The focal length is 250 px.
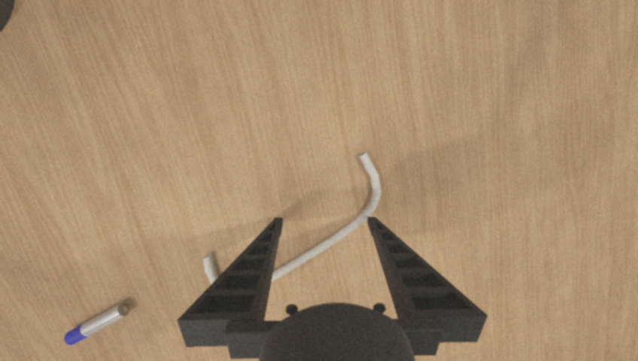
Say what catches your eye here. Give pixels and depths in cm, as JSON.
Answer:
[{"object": "battery", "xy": [97, 323], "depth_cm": 18.1}]

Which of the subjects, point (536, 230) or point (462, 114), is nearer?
point (462, 114)

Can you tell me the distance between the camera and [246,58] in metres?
0.17

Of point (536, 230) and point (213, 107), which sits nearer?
point (213, 107)

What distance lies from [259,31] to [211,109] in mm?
62

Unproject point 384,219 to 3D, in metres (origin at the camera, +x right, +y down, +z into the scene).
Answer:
(0.054, 0.032, 0.205)

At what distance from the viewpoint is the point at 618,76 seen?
0.679ft

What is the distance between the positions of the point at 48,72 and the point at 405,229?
272 mm

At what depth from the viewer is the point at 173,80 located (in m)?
0.17

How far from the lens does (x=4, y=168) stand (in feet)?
0.54

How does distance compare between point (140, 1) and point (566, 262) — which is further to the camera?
point (566, 262)

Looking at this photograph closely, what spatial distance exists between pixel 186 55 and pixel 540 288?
0.36 m

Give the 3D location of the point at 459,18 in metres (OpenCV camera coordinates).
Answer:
(0.103, -0.119, 0.182)

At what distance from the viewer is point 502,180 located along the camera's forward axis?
21.2 cm

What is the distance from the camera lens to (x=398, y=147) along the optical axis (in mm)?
195

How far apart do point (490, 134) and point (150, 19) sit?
0.26 meters

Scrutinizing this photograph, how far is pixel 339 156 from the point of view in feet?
0.62

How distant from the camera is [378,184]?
192 mm
